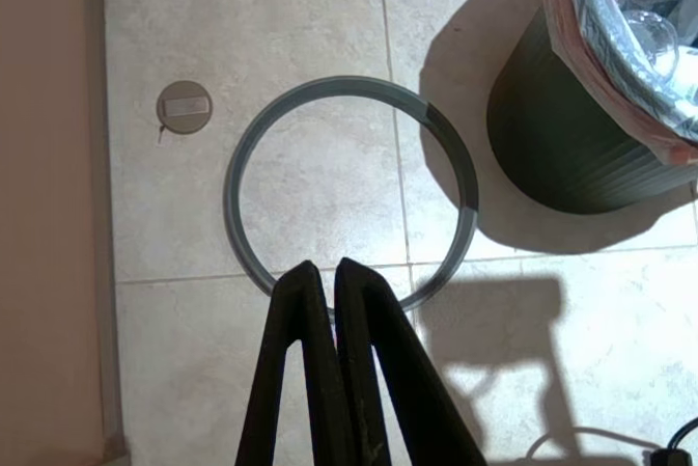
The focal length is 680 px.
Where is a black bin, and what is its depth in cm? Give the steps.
Position in the image: (569, 160)
Opposite edges: (498, 74), (645, 199)
Size in the image = √((645 − 498)² + (199 − 74)²) = 193 px
True size ≈ 18.3 cm
Distance = focal length × true size / size in the image = 680 × 18.3 / 193 = 64.5 cm
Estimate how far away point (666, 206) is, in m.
0.703
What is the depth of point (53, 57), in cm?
54.5
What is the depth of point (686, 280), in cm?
69.3
